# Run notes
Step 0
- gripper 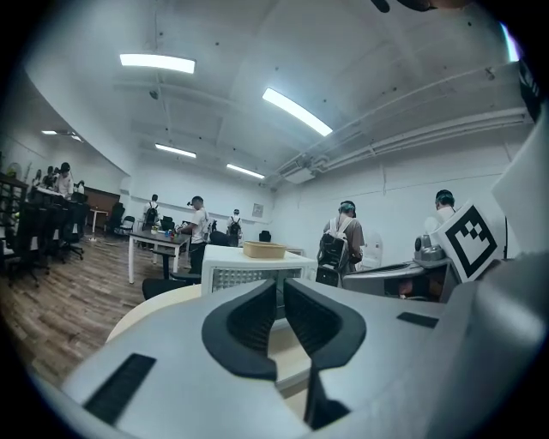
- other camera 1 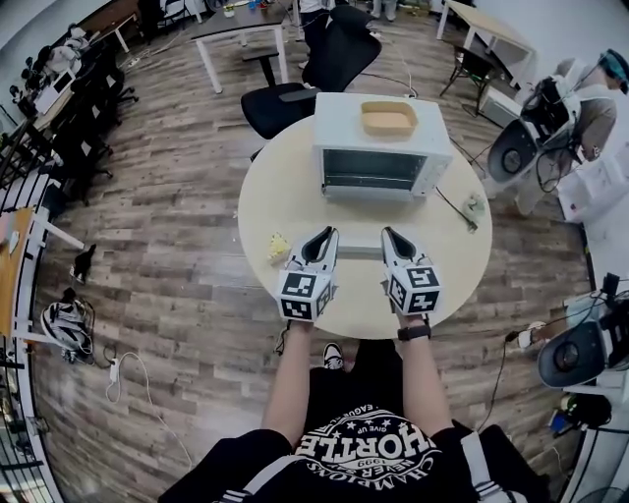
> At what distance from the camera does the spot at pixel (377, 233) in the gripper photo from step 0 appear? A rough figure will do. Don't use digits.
Two hundred centimetres.
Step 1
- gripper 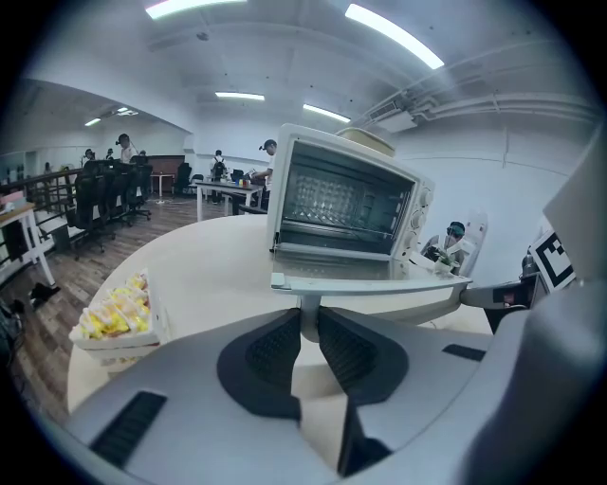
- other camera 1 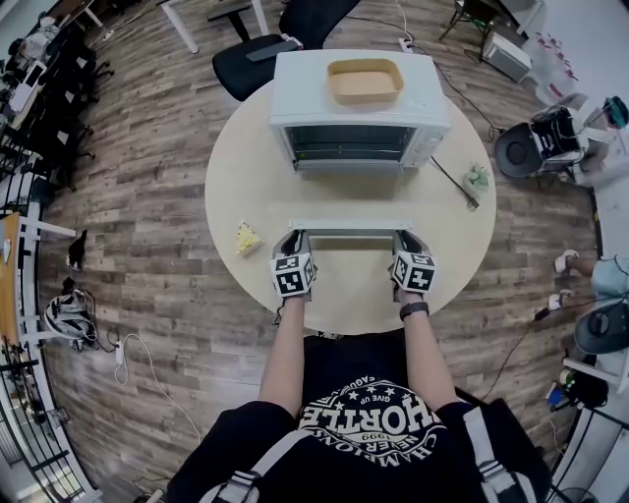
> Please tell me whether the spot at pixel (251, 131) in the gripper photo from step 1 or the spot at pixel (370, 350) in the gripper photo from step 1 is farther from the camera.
The spot at pixel (251, 131) in the gripper photo from step 1.
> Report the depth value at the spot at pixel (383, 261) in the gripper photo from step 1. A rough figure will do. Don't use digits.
Thirty-seven centimetres.
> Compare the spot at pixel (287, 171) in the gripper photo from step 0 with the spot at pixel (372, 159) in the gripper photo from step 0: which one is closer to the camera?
The spot at pixel (372, 159) in the gripper photo from step 0.
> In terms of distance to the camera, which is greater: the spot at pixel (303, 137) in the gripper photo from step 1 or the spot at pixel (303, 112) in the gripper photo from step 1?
The spot at pixel (303, 112) in the gripper photo from step 1.
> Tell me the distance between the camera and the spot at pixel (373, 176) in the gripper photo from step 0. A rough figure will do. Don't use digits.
Two hundred twenty-six centimetres.
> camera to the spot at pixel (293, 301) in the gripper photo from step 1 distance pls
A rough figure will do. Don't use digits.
Twenty-one centimetres.
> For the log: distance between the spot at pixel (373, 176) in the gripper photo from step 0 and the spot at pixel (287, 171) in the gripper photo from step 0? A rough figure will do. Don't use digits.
Two hundred twenty-one centimetres.
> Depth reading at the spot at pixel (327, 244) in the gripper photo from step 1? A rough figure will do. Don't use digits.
Thirty-six centimetres.
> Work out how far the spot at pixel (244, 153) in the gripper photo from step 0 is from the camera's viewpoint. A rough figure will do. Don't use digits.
Three hundred sixty-eight centimetres.
